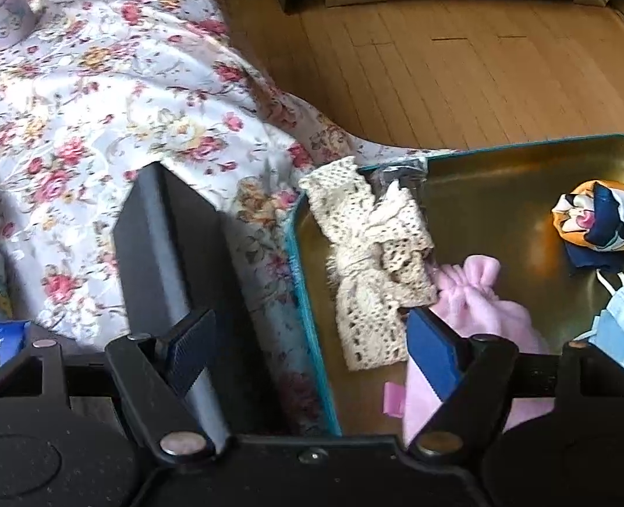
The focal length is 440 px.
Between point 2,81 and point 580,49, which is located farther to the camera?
point 580,49

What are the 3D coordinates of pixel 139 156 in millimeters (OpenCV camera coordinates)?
(-114, -62, 265)

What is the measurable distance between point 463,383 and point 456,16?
3.419ft

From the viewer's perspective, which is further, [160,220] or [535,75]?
[535,75]

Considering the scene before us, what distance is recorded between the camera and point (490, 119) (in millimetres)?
758

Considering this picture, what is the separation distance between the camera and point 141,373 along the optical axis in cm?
8.0

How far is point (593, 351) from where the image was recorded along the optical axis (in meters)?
0.08

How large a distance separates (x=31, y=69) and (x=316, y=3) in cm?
77.4

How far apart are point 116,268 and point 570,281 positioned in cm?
28.2

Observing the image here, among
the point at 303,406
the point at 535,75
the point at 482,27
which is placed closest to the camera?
the point at 303,406

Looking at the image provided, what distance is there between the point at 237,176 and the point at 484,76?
2.460 ft

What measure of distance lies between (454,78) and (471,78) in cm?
4.0

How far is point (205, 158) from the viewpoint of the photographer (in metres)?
0.26

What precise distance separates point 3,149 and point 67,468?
0.32 m

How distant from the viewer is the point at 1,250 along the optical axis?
236 mm

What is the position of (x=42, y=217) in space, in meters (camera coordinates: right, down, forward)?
(-0.178, -0.020, 0.247)

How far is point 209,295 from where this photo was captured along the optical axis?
0.18 m

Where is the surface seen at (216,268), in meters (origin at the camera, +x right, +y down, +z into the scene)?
(-0.046, 0.007, 0.207)

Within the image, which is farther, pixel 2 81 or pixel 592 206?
pixel 2 81

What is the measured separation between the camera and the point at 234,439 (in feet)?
0.21

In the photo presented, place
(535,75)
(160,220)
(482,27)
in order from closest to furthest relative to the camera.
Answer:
1. (160,220)
2. (535,75)
3. (482,27)

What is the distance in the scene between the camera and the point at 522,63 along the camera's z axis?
0.82 metres

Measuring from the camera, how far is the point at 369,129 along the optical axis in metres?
0.75
